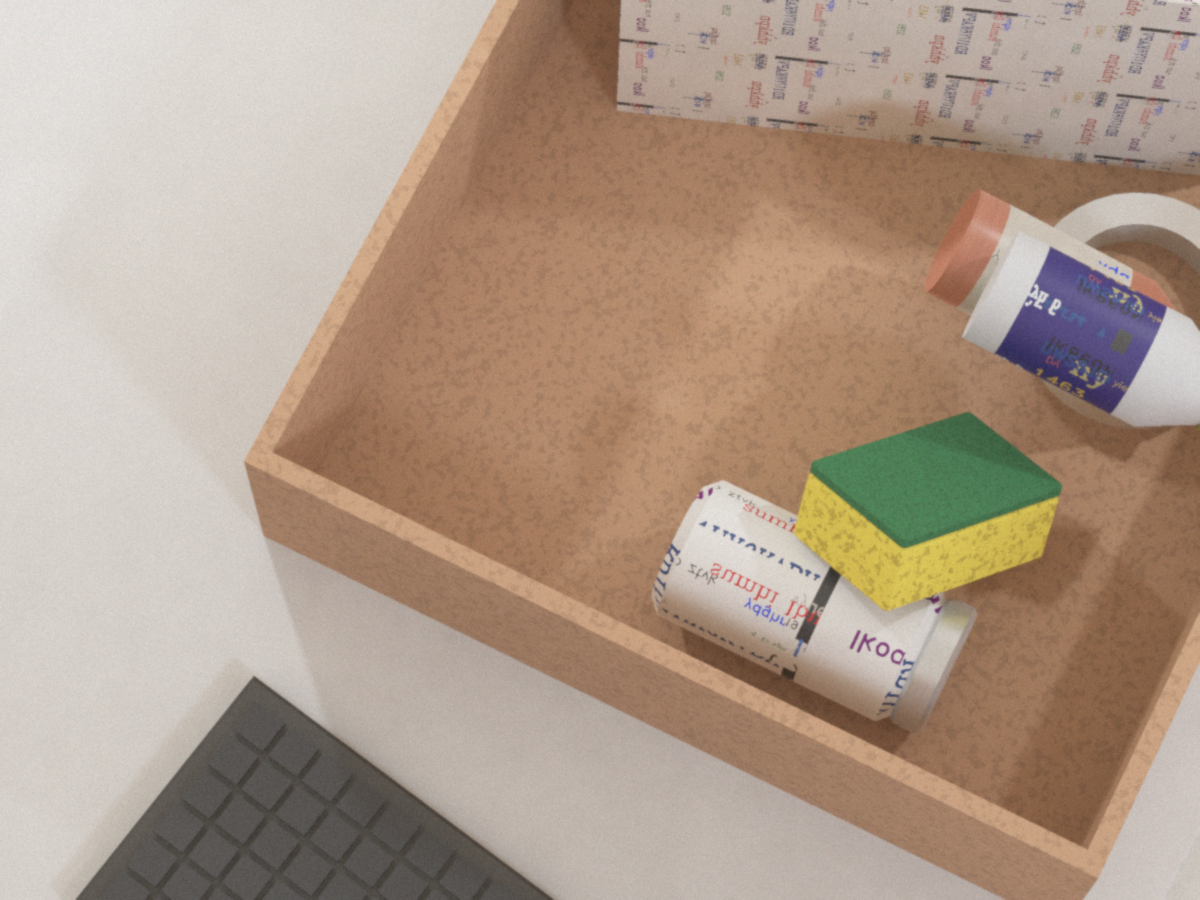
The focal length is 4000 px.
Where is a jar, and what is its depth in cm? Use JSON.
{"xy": [804, 611], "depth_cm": 173.9}
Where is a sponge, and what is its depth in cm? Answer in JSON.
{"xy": [927, 510], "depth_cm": 171.4}
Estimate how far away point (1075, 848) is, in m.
1.66
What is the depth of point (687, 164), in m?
1.87
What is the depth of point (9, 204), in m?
1.86
